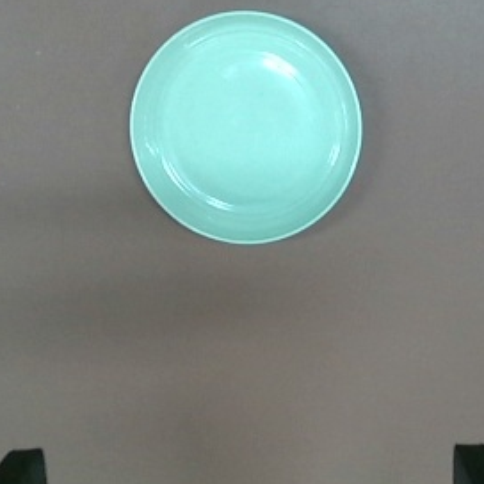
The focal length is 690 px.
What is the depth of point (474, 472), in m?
0.13
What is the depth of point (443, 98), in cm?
60.1
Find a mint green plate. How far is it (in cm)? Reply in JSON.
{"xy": [246, 123], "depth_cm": 60.8}
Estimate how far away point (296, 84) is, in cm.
59.9
